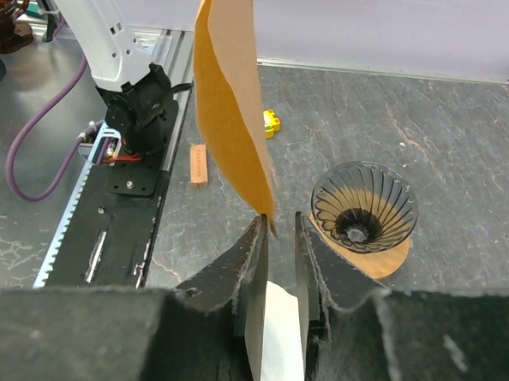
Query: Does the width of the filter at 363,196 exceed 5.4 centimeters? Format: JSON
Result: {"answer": true}
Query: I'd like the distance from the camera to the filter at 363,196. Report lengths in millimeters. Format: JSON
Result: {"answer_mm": 431}
